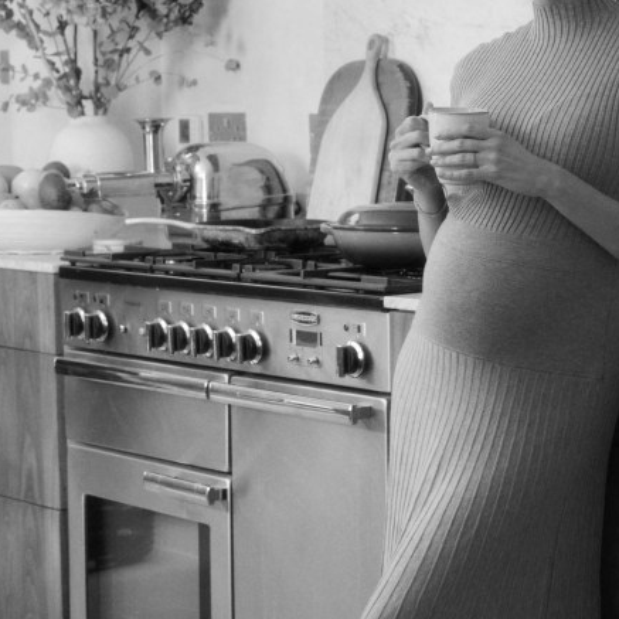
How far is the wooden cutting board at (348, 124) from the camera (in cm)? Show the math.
Endpoints: (372, 35), (337, 220)
Actual size ~ 38.0 cm
Size in the image = sqrt((372 - 337)**2 + (220 - 35)**2) = 188 px
Focal length ~ 1880 px
Depth = focal length * actual size / size in the image = 1880 * 38.0 / 188 = 380.0 cm
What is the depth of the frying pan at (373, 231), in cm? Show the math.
Endpoints: (324, 234), (419, 234)
Actual size ~ 15.7 cm
Size in the image = 419 - 324 = 95 px
Depth = focal length * actual size / size in the image = 1880 * 15.7 / 95 = 310.7 cm
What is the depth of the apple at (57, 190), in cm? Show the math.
Endpoints: (54, 169), (54, 211)
Actual size ~ 8.3 cm
Size in the image = 211 - 169 = 42 px
Depth = focal length * actual size / size in the image = 1880 * 8.3 / 42 = 371.5 cm
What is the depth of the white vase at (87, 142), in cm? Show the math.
Endpoints: (49, 151), (134, 151)
Actual size ~ 19.1 cm
Size in the image = 134 - 49 = 85 px
Depth = focal length * actual size / size in the image = 1880 * 19.1 / 85 = 422.4 cm
